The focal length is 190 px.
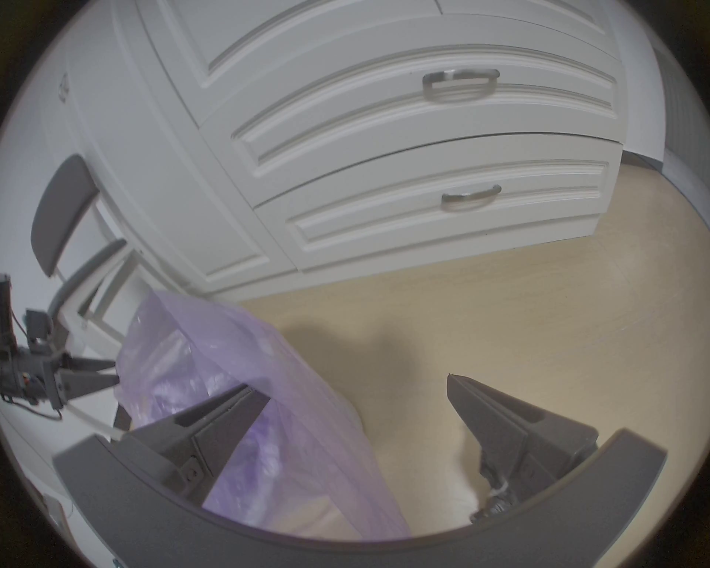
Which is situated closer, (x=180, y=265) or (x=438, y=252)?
(x=438, y=252)

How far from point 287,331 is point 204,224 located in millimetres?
333

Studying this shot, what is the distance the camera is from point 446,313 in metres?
0.347

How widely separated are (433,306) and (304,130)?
38.3cm

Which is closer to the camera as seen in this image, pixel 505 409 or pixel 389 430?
pixel 505 409

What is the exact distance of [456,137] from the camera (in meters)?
0.217

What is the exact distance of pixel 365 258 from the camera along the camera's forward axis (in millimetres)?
434

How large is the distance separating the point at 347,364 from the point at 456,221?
1.137ft

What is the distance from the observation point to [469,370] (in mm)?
269

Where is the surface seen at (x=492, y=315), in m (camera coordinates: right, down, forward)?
(0.256, 0.057, 0.308)

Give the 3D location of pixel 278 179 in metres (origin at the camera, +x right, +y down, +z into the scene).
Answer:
(-0.133, -0.181, 0.294)

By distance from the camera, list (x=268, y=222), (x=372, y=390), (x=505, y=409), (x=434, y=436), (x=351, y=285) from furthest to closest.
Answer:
(x=351, y=285) > (x=268, y=222) > (x=372, y=390) > (x=434, y=436) > (x=505, y=409)

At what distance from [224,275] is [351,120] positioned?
20.62 inches

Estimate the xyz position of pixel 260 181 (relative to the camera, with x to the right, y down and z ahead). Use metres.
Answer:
(-0.168, -0.183, 0.295)

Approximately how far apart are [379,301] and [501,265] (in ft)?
0.947

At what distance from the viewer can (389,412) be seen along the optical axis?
10.87 inches

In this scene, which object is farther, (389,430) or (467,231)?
(467,231)

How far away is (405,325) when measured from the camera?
0.365 metres

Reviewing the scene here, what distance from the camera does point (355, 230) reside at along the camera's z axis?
1.217ft

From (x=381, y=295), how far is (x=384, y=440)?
0.287m

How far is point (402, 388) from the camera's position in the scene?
0.965 ft

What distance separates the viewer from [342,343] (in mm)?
391

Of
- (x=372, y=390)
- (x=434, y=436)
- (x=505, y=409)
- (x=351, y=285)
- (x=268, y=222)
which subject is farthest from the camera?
(x=351, y=285)
